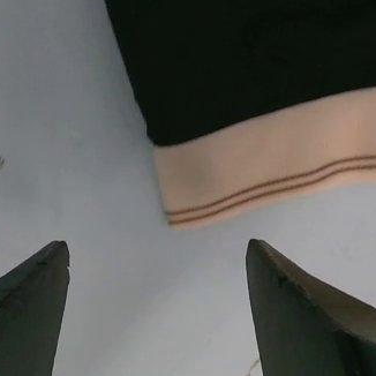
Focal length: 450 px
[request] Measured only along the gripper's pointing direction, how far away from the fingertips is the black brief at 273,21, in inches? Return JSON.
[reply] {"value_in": 2.3}
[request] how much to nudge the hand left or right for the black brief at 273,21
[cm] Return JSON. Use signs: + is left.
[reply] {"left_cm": -4.0}
